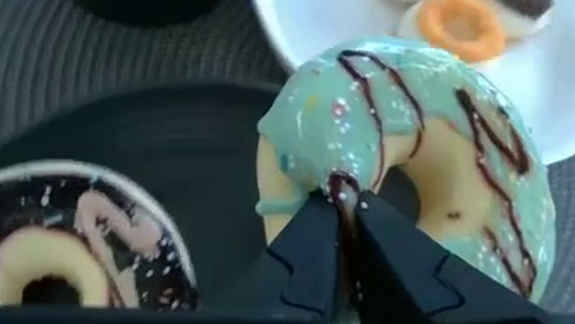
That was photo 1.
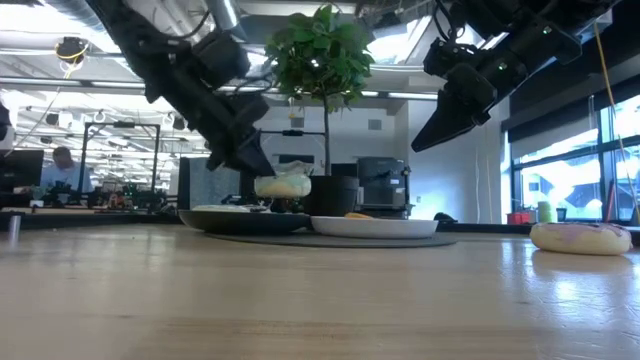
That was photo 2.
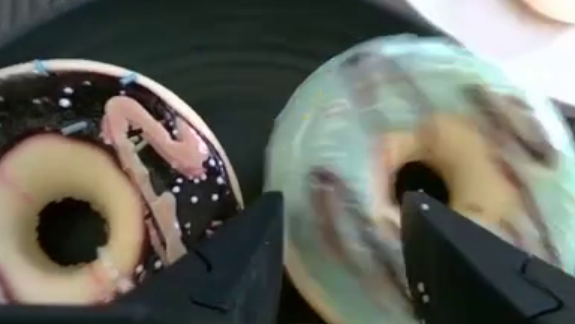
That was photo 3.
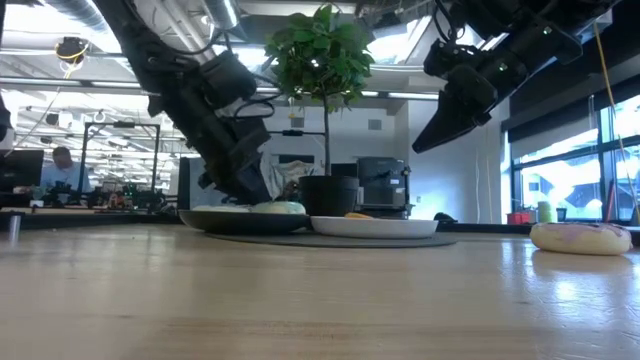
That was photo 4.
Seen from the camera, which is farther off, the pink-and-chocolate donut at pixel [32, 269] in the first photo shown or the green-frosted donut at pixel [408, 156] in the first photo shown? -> the pink-and-chocolate donut
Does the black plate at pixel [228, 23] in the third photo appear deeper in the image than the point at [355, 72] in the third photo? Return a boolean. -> true
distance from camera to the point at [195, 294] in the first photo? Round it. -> approx. 0.15m
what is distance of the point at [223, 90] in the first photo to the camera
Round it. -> approx. 0.19m
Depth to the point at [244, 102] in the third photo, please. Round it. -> approx. 0.14m
